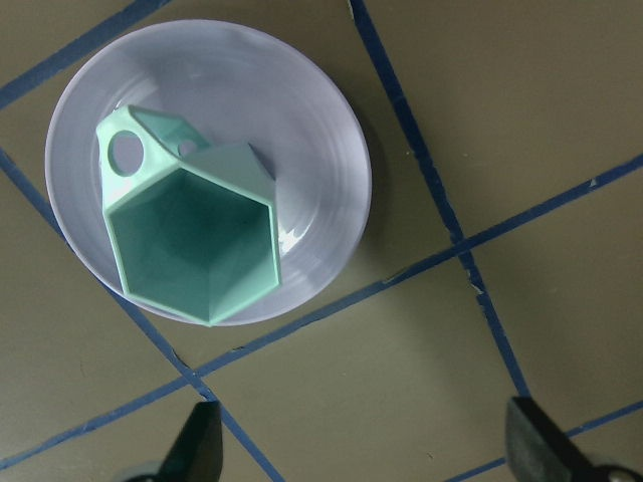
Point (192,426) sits 13 cm from the camera.
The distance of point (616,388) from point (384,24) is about 37 cm.
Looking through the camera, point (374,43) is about 29 cm away.
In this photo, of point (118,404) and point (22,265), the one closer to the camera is point (22,265).
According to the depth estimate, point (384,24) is 28 cm from the camera.
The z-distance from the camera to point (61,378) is 38 cm.
